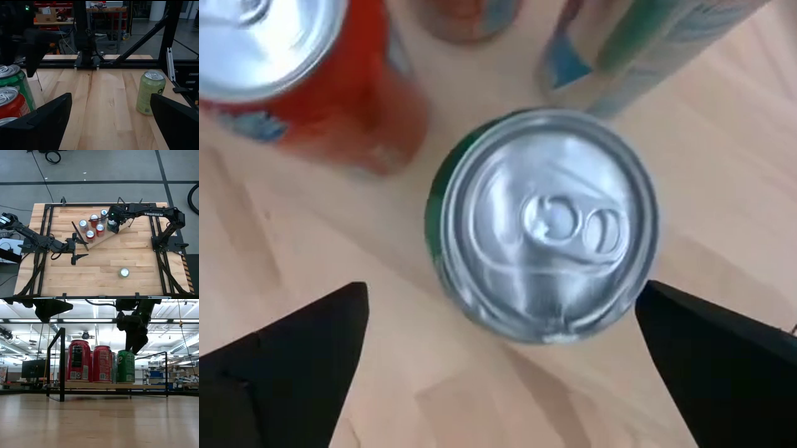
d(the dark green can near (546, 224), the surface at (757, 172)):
18.1 cm
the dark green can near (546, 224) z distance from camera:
9.6 cm
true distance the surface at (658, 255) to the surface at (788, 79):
15.2 cm
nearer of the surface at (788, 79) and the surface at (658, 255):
the surface at (658, 255)
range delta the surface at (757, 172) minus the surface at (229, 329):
-3.4 cm
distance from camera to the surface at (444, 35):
21.0 cm
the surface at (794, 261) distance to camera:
22.3 cm
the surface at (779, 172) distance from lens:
22.3 cm
